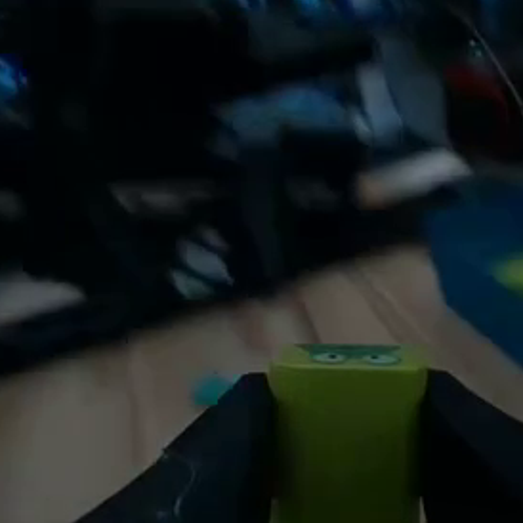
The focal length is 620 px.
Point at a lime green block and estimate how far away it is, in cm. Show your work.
Pixel: (344, 386)
Edges: (277, 489), (415, 489)
Span in the image = 415 - 277 = 138 px
True span ~ 2.0 cm
Distance = focal length * true span / span in the image = 620 * 2.0 / 138 = 9.0 cm
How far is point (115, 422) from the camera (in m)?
0.467
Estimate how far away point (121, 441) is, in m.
0.447
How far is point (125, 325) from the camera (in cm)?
57.0
